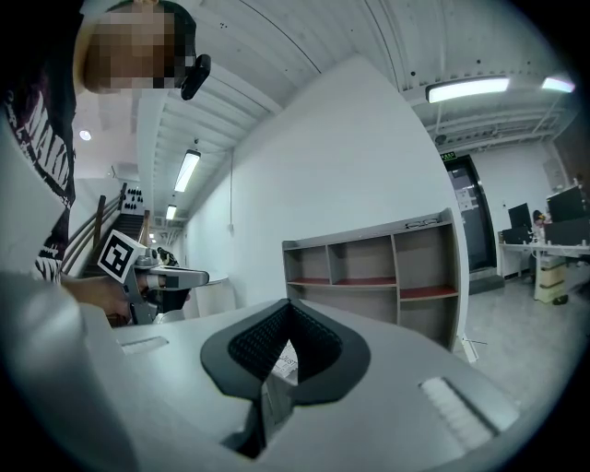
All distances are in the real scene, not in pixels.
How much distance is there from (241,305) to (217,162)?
231.8 centimetres

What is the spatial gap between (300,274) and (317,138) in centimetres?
97.8

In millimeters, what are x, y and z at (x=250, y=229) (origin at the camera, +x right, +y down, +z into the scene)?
(-438, -35, 1368)

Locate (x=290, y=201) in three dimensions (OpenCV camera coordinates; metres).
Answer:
(-0.022, -0.233, 1.027)

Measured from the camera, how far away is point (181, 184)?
190.7cm

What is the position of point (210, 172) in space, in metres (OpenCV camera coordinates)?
(-1.626, -1.169, 2.373)

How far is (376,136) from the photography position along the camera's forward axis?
631mm

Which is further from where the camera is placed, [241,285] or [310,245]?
[241,285]

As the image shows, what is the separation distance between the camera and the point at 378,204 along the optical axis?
640 mm

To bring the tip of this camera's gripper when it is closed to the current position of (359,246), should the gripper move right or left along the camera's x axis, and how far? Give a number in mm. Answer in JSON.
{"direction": "right", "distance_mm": 361}

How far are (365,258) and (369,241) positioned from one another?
94 millimetres

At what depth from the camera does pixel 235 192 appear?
164.1cm

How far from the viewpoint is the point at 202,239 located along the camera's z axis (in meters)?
2.52

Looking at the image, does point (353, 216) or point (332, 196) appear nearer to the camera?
point (353, 216)

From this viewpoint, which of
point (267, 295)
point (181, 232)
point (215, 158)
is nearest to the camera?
point (267, 295)

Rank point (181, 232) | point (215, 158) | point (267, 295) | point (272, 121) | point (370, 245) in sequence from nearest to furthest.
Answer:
point (370, 245), point (267, 295), point (272, 121), point (215, 158), point (181, 232)

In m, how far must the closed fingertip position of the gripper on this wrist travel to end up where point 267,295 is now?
1.18

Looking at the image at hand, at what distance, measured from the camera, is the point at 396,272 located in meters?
0.47

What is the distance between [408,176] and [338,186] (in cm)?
38.3

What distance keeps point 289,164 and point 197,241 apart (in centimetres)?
284.5

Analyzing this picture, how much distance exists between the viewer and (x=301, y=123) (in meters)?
0.99

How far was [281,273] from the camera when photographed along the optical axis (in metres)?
1.05

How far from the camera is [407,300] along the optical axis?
0.43 m

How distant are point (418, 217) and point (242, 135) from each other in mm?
2199

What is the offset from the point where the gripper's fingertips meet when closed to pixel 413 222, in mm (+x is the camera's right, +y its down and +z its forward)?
(528, -96, 390)

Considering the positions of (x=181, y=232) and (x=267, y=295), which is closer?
(x=267, y=295)

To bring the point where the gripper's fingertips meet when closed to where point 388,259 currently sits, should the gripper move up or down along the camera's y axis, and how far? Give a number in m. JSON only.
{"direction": "down", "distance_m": 0.080}
